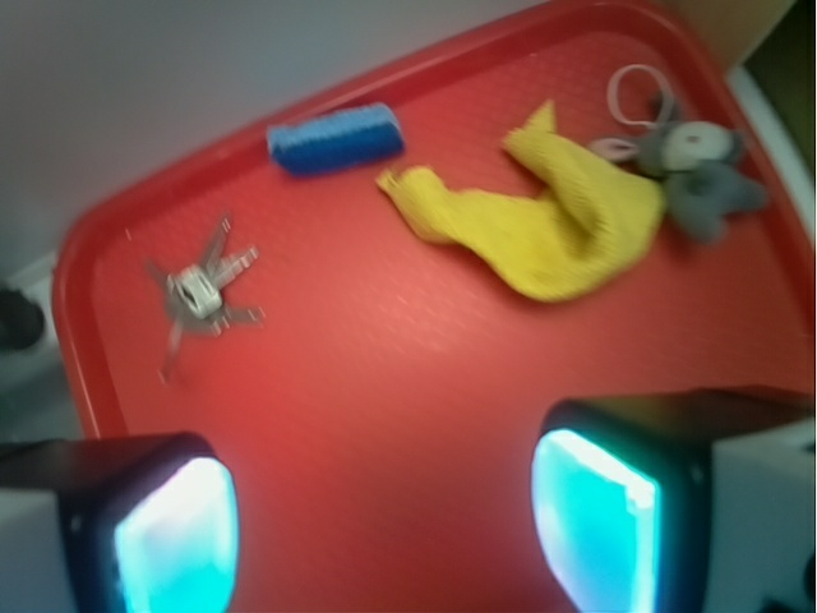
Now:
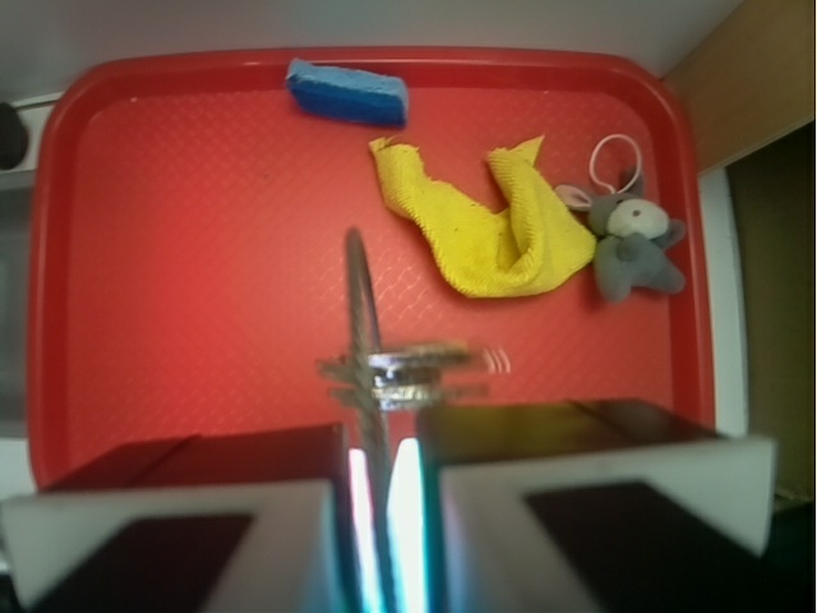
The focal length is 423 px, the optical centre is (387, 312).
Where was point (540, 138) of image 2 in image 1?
[548, 103]
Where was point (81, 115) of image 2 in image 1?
[81, 270]
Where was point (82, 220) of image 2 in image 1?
[121, 373]
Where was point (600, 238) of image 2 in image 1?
[661, 180]
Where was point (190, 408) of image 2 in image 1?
[299, 527]
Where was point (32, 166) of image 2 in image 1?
[54, 336]
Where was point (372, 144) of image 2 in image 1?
[379, 182]
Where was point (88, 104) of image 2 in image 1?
[85, 256]
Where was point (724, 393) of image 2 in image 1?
out of view
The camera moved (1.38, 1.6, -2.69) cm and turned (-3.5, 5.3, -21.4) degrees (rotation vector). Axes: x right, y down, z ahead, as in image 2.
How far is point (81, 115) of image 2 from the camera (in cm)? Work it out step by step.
Match in image 1: (81, 270)
Lens distortion: too large to triangulate
Estimated depth ≈ 25.4 cm
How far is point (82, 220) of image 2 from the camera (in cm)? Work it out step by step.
Match in image 1: (121, 373)
Lens distortion: too large to triangulate
Estimated depth ≈ 25.6 cm
